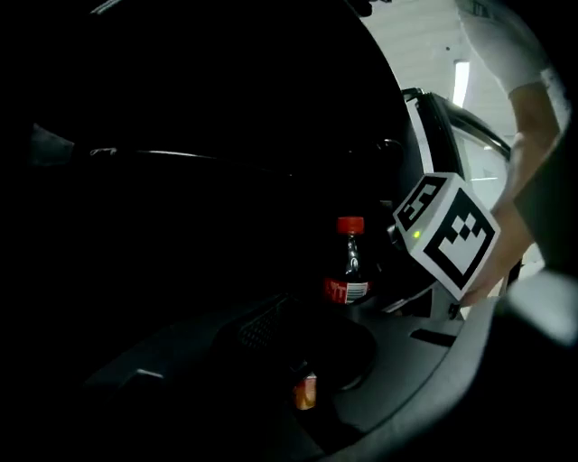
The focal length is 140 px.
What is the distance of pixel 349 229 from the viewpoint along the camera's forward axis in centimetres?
13.1

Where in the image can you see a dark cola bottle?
[348, 268]
